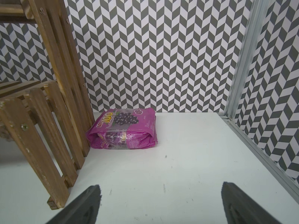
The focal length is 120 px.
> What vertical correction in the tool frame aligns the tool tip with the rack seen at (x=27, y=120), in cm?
up by 1.9 centimeters
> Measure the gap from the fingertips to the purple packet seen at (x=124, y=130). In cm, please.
around 21.9 centimeters
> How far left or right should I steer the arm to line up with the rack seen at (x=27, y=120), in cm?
left by 15.3 centimeters
